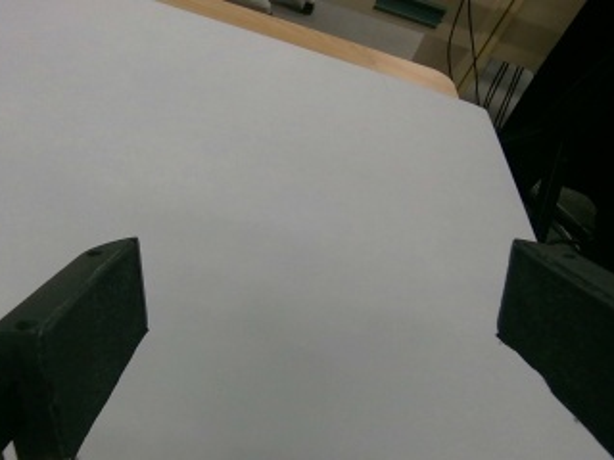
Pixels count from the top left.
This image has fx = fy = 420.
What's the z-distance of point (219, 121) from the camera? Approximately 25.5 cm.
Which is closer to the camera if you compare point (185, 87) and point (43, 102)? Point (43, 102).
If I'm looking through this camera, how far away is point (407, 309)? Approximately 20.2 cm.
